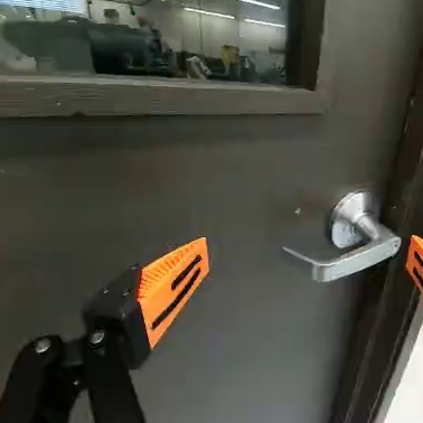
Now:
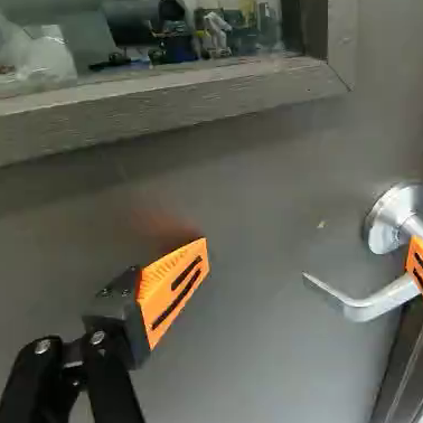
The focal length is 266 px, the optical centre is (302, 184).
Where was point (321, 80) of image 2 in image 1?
[308, 101]
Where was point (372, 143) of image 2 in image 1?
[337, 154]
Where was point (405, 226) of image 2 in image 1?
[359, 223]
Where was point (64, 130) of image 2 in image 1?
[153, 101]
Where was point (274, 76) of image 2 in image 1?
[280, 93]
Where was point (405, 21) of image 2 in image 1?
[362, 76]
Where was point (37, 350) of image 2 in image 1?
on the gripper
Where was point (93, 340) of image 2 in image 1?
on the gripper
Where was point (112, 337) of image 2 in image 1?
on the gripper
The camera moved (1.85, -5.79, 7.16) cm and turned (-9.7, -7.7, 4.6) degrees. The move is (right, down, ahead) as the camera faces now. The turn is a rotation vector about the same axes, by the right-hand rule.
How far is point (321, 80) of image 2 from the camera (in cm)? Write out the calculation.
Same point in image 1: (308, 101)
Lens distortion: small
Corrected for the turn = (308, 101) rotated by (9.7, 7.7, -4.6) degrees = (337, 45)
Disparity in y = 45 - 80 = -35 px
Pixels from centre = 45 - 184 = -139 px
Depth = (focal length * move down - pixels from centre * move ahead) / disparity = (266 * (-5.79) - (-139) * 7.16) / (-35) = (-1540.14 - (-995.24)) / (-35) = -544.9 / (-35) = 15.6 cm
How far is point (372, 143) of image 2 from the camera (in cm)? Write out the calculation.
Same point in image 1: (337, 154)
Lens distortion: small
Corrected for the turn = (337, 154) rotated by (9.7, 7.7, -4.6) degrees = (372, 101)
Disparity in y = 101 - 143 = -42 px
Pixels from centre = 101 - 184 = -83 px
Depth = (focal length * move down - pixels from centre * move ahead) / disparity = (266 * (-5.79) - (-83) * 7.16) / (-42) = (-1540.14 - (-594.28)) / (-42) = -945.86 / (-42) = 22.5 cm
